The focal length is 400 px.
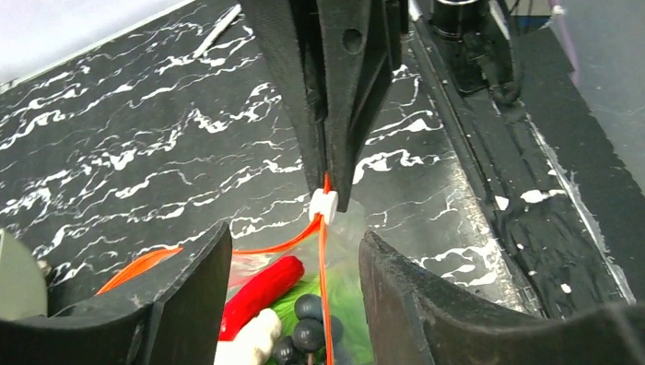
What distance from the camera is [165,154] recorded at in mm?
531

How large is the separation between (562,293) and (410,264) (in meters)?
0.33

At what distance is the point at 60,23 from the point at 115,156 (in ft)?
0.91

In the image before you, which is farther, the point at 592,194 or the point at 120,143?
the point at 120,143

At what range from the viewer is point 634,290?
1.153ft

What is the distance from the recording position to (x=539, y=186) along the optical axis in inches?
15.83

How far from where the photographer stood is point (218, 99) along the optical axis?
541 millimetres

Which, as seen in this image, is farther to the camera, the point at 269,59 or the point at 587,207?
the point at 587,207

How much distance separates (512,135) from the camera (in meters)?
0.43

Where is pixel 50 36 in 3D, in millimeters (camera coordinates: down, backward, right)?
(-249, -649, -463)

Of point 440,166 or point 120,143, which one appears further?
point 120,143

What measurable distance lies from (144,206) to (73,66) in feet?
1.06

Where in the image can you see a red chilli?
(260, 294)

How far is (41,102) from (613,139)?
0.79 m

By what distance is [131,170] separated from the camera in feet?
1.76

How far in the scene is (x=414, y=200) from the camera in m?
0.43

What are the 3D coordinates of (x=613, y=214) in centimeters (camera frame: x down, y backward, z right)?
(2.9, -37.6, 26.5)

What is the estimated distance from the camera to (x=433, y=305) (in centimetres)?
8.0
